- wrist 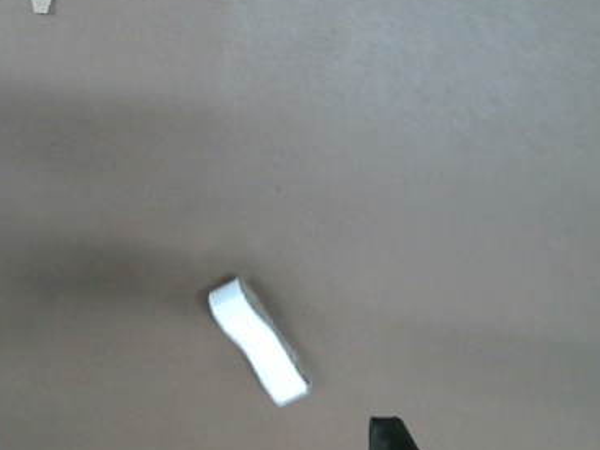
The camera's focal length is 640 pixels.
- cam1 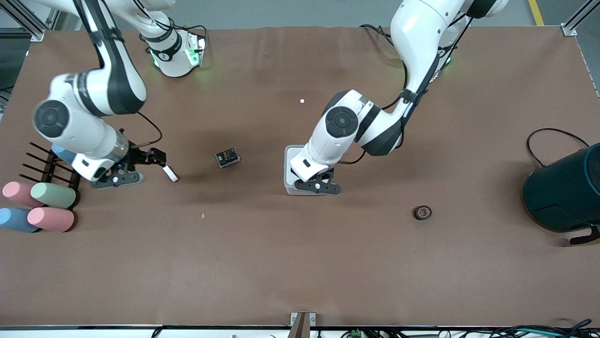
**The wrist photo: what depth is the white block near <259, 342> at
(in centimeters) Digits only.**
32.8

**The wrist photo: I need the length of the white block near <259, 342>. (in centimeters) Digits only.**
7.6

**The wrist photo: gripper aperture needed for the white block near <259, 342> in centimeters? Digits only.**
2.3

